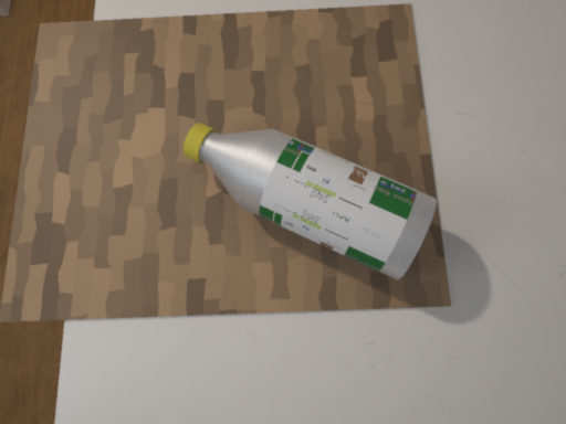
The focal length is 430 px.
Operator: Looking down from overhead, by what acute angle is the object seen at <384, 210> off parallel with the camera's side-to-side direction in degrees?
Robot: 26
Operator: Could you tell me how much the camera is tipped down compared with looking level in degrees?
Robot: 75
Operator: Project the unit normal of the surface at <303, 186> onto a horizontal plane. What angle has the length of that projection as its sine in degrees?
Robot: 14
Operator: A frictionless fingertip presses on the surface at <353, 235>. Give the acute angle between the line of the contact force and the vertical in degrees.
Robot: 45
